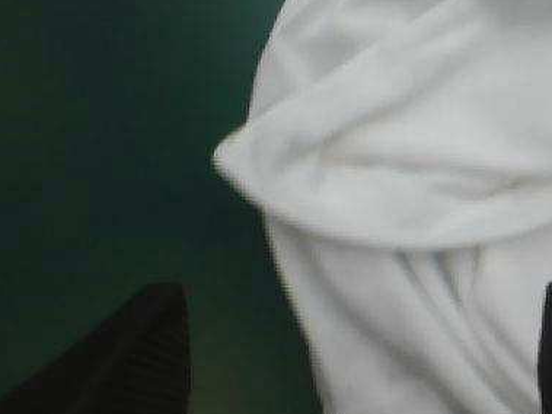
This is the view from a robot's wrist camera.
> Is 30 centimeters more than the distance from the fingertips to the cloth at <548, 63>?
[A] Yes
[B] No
[A] Yes
